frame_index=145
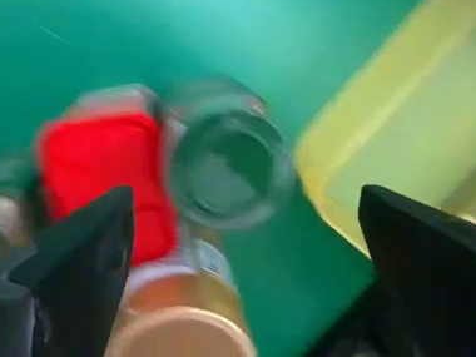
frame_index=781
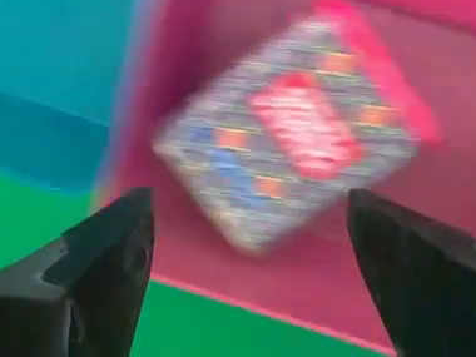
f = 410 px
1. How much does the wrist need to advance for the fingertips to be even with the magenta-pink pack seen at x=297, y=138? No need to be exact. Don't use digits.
Four centimetres.
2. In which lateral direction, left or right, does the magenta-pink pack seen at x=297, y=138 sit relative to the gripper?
Right.
